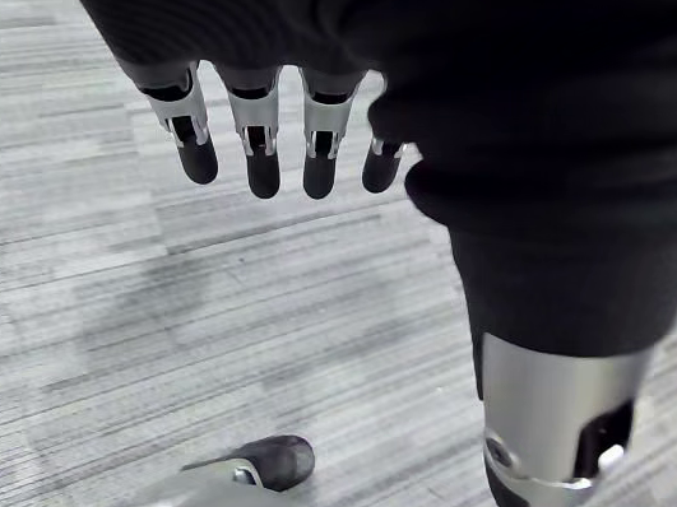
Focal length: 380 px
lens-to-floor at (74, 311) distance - 55.8 cm.
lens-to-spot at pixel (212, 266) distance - 62.2 cm.
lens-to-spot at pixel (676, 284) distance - 6.8 cm.
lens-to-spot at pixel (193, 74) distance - 10.6 cm.
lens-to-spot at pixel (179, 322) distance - 58.2 cm.
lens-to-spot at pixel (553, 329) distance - 7.2 cm.
